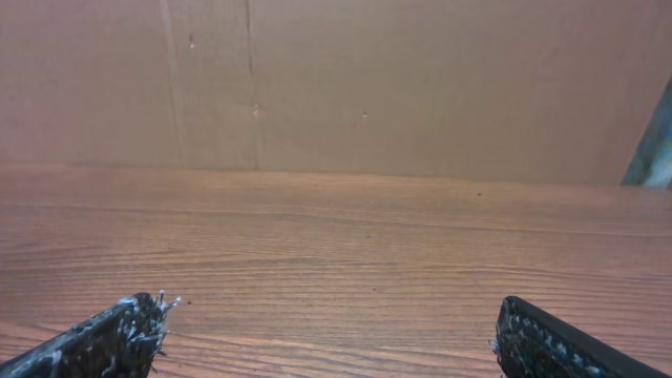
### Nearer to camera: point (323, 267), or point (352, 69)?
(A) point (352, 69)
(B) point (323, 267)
B

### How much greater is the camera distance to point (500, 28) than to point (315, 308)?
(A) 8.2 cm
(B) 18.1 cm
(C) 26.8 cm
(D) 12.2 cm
B

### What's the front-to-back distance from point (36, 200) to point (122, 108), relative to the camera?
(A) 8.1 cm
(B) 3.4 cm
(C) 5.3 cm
A

